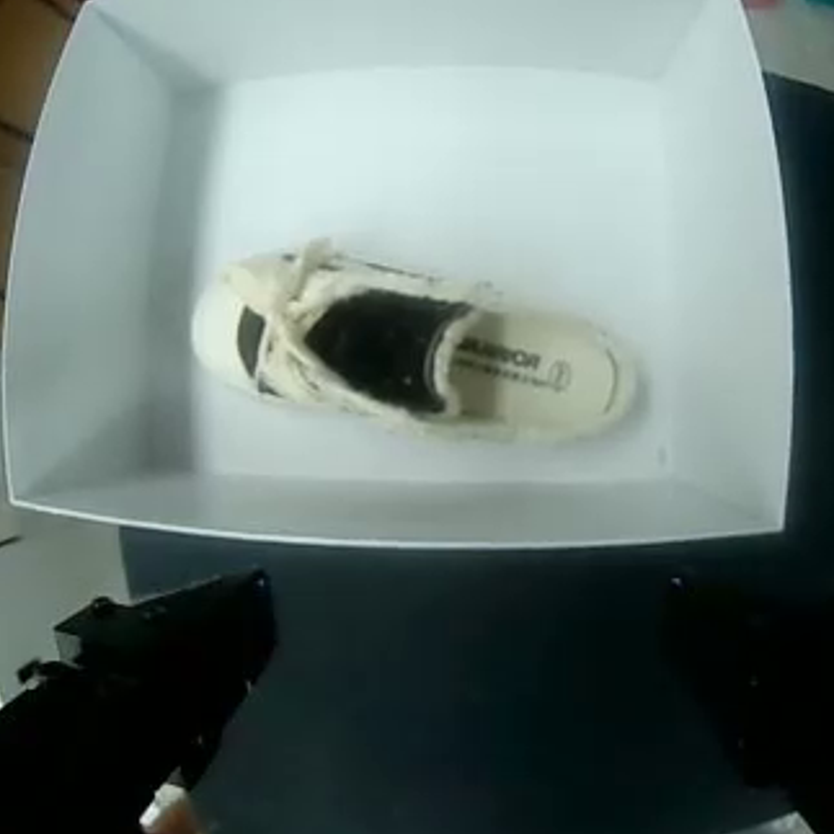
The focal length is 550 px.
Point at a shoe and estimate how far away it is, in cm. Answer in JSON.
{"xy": [417, 352], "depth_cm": 26.3}
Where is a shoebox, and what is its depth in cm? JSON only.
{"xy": [458, 101], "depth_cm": 34.2}
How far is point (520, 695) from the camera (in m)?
0.345
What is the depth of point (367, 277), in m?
0.268
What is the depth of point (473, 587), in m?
0.345
